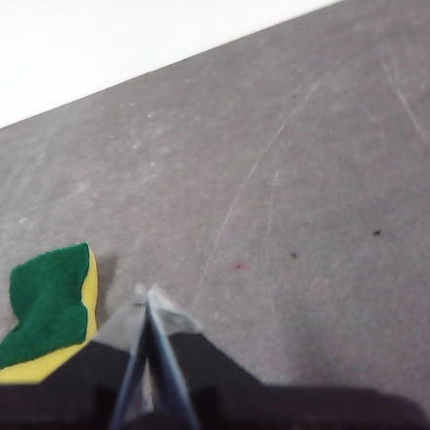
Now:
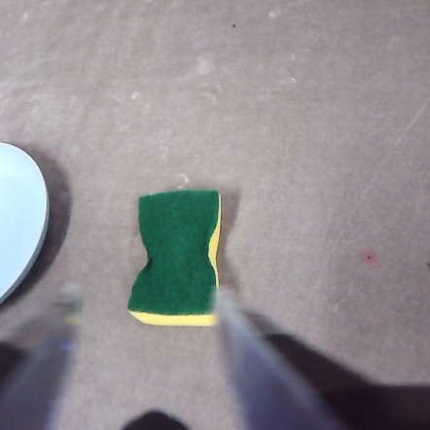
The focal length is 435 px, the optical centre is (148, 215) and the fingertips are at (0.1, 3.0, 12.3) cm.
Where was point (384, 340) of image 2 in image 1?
[269, 326]
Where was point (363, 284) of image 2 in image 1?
[238, 287]
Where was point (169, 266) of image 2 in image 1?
[36, 314]
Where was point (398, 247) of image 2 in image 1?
[262, 250]
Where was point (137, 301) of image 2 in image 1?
out of view
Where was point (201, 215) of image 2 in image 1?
[72, 264]
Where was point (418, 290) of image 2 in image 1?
[289, 275]
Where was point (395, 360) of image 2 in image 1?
[285, 339]
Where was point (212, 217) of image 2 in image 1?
[83, 263]
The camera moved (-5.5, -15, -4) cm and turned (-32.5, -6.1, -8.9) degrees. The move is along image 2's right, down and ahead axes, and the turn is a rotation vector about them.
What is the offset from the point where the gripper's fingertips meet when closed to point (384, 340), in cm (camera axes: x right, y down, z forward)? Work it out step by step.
In image 1: (269, 326)
Lens distortion: small
With the camera's turn undone = (269, 326) rotated by (32.5, 6.1, 8.9) degrees = (323, 95)
Disparity in y = 95 - 340 = -245 px
Pixels from centre = 95 - 215 = -120 px
Depth = (focal length * move down - pixels from centre * move ahead) / disparity = (435 * (-15) - (-120) * (-4)) / (-245) = (-6525 - 480) / (-245) = -7005 / (-245) = 28.6 cm
Right of the camera ≈ 15.4 cm
Down from the camera ≈ 8.1 cm
Offset = (right, down, depth) - fingertips = (15.4, 8.1, 28.6) - (0.1, 3.0, 12.3) = (15.3, 5.1, 16.3) cm
Between the fingers? no
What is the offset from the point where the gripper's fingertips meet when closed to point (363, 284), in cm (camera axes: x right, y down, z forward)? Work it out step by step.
In image 1: (238, 287)
Lens distortion: small
With the camera's turn undone = (238, 287) rotated by (32.5, 6.1, 8.9) degrees = (303, 48)
Disparity in y = 48 - 284 = -236 px
Pixels from centre = 48 - 215 = -167 px
Depth = (focal length * move down - pixels from centre * move ahead) / disparity = (435 * (-15) - (-167) * (-4)) / (-236) = (-6525 - 668) / (-236) = -7193 / (-236) = 30.5 cm
Right of the camera = (x - centre x) * depth / focal length = (363 - 148) * 30.5 / 435 = 15.1 cm
Down from the camera = (y - centre y) * depth / focal length = (284 - 215) * 30.5 / 435 = 4.8 cm
Offset = (right, down, depth) - fingertips = (15.1, 4.8, 30.5) - (0.1, 3.0, 12.3) = (15.0, 1.8, 18.2) cm
Between the fingers? no
